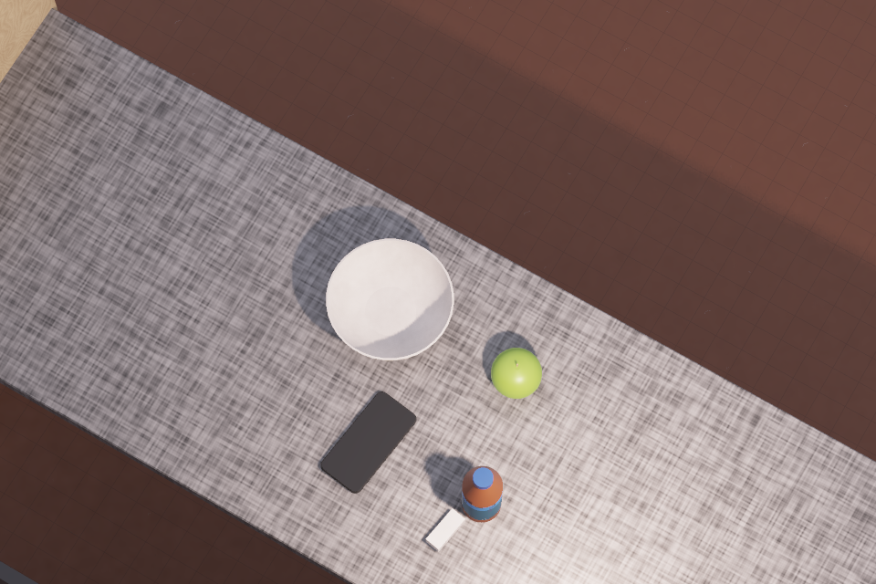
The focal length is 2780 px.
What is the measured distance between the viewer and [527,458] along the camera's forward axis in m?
4.241

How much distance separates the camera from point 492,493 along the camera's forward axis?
409.7 centimetres

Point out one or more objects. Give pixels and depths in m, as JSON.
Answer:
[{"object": "bottle", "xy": [482, 494], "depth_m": 4.091}, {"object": "phone", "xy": [368, 442], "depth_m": 4.240}]

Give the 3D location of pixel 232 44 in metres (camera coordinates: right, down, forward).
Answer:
(-0.387, -0.466, 5.225)

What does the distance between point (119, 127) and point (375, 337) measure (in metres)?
0.539

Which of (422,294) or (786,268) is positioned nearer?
(422,294)

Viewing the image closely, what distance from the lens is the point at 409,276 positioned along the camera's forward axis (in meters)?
4.321

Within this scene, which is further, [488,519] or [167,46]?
[167,46]

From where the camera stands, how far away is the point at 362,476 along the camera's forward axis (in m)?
4.223

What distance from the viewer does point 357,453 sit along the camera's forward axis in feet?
13.893

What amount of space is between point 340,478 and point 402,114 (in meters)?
1.141

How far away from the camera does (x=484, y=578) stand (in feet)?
13.719

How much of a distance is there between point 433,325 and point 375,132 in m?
0.955

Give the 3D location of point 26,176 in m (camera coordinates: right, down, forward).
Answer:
(-0.650, -0.182, 4.386)

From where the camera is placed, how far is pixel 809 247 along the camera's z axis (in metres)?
5.097

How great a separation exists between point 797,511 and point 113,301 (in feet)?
3.616

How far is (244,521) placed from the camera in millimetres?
4217
